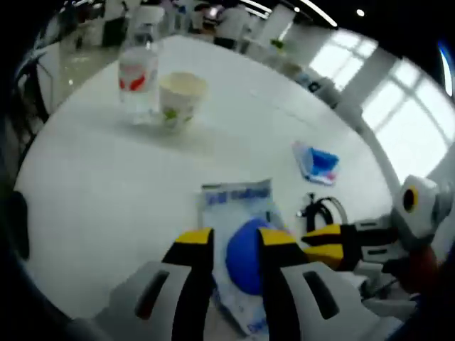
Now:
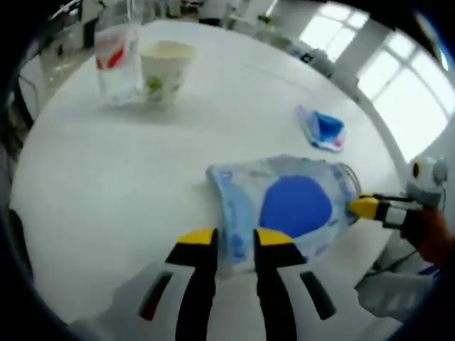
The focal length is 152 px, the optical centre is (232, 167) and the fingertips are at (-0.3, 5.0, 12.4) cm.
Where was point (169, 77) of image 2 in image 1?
[183, 109]
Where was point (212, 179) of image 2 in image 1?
[206, 197]
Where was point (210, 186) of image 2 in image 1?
[204, 204]
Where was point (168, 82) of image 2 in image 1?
[181, 114]
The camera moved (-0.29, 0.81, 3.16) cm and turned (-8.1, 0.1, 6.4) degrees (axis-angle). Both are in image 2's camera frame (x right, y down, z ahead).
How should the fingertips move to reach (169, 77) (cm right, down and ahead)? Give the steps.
Match in image 1: (183, 109)
Lens distortion: too large to triangulate
Depth by eye ≈ 13.4 cm
Right of the camera ≈ -6.9 cm
Down from the camera ≈ -9.8 cm
From the fingertips = (right, down, depth) − fingertips = (-6.9, -9.8, 13.4) − (-0.3, 5.0, 12.4) = (-6.6, -14.8, 1.0) cm
Would the fingertips close on that exact spot? no
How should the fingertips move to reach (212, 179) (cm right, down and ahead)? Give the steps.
Match in image 1: (206, 197)
Lens distortion: small
Corrected for the turn = (206, 197) rotated by (8.1, -0.1, -6.4) degrees = (208, 178)
Shift in x = 208 − 212 = -4 px, too small to triangulate
Depth by eye ≈ 14.5 cm
Right of the camera = (x − centre x) × depth / focal length = (212 − 232) × 14.5 / 152 = -1.9 cm
Down from the camera = (y − centre y) × depth / focal length = (179 − 167) × 14.5 / 152 = 1.1 cm
From the fingertips = (right, down, depth) − fingertips = (-1.9, 1.1, 14.5) − (-0.3, 5.0, 12.4) = (-1.6, -3.9, 2.1) cm
Would the fingertips close on that exact spot? no
